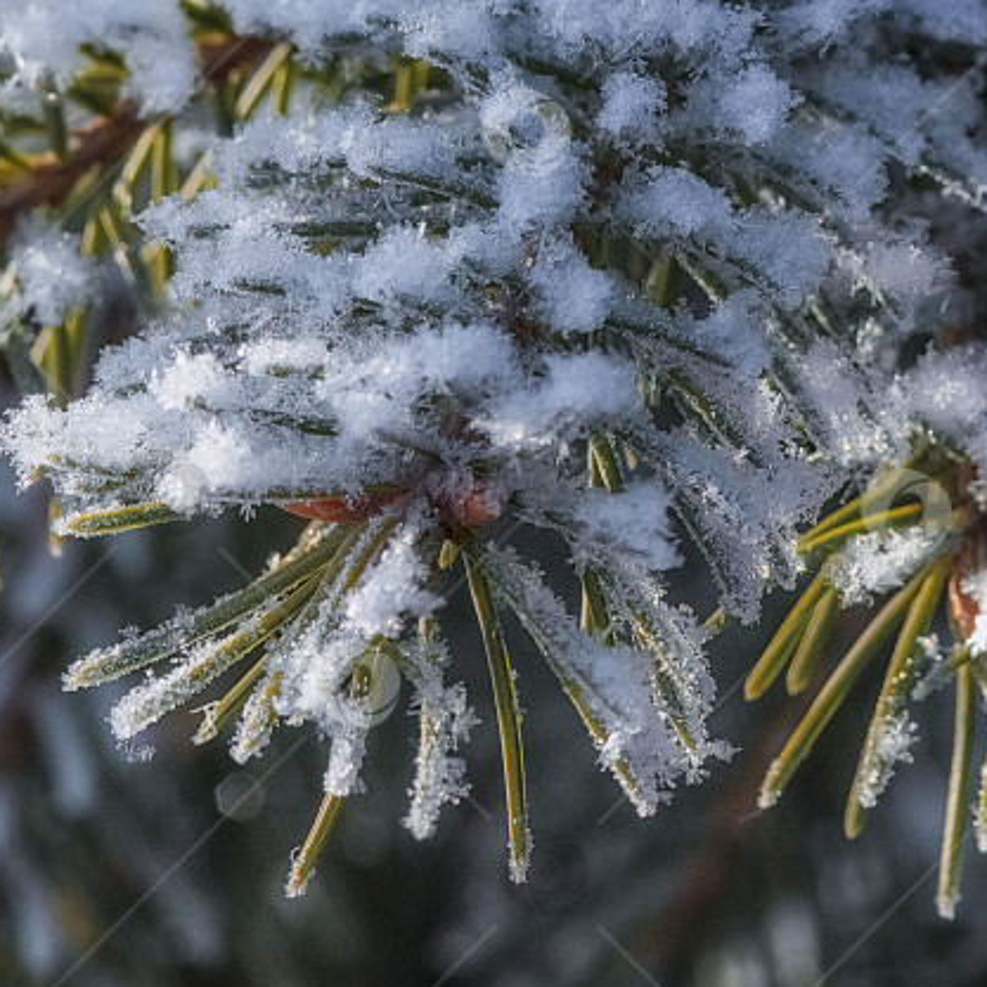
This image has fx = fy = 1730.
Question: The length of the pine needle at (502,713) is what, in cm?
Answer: 2.1

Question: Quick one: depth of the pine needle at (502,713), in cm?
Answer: 10.8

